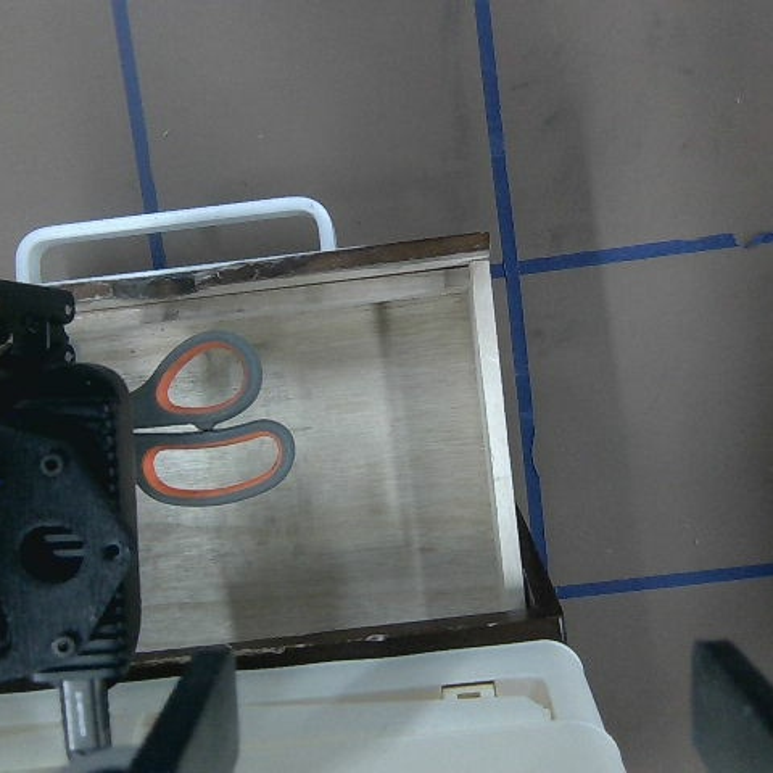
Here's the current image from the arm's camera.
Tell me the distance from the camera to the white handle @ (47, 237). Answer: Approx. 39.4 centimetres.
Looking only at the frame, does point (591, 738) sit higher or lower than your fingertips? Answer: Lower.
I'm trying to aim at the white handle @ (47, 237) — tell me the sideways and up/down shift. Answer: 20.1 centimetres to the left and 11.5 centimetres up.
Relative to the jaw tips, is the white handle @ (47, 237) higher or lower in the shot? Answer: Higher.
